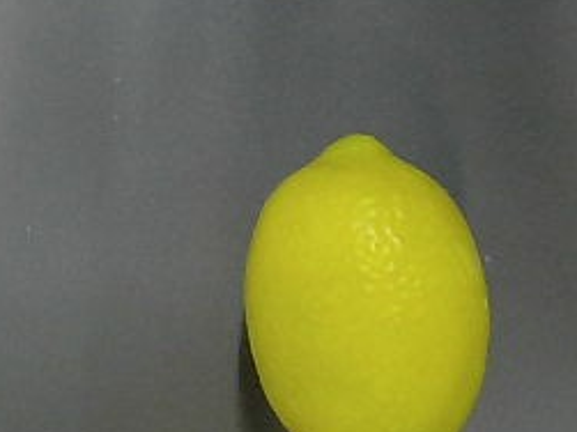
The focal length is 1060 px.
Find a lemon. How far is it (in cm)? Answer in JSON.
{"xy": [366, 281], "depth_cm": 26.3}
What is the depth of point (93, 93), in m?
0.340
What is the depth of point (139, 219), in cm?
33.3
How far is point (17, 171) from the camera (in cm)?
33.8
